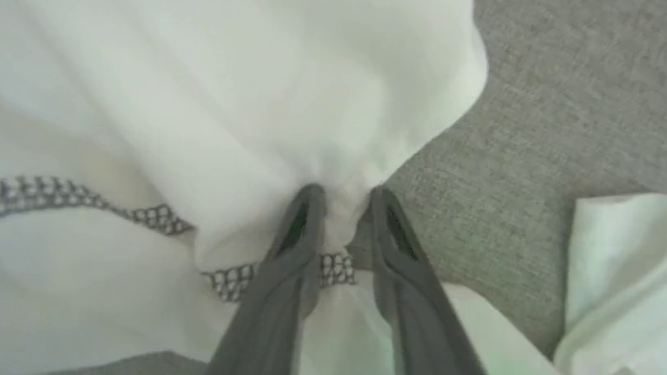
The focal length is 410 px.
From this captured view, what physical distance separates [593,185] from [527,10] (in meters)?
0.047

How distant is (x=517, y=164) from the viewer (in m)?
0.099

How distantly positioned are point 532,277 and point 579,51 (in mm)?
57

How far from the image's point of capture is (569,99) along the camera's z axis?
0.099 meters

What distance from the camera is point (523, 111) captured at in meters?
0.097

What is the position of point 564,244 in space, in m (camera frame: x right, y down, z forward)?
(0.058, 0.015, 0.104)

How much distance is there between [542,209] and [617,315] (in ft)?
0.119

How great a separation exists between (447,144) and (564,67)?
35 millimetres

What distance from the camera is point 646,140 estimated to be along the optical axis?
0.341 ft

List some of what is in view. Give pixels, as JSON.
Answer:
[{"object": "garment", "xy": [131, 28]}]

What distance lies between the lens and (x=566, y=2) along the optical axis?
0.313 ft

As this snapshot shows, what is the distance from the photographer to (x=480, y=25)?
0.306 ft

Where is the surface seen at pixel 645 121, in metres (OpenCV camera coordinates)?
(0.080, -0.017, 0.103)

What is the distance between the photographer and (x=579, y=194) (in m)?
0.103

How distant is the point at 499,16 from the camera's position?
0.307 ft
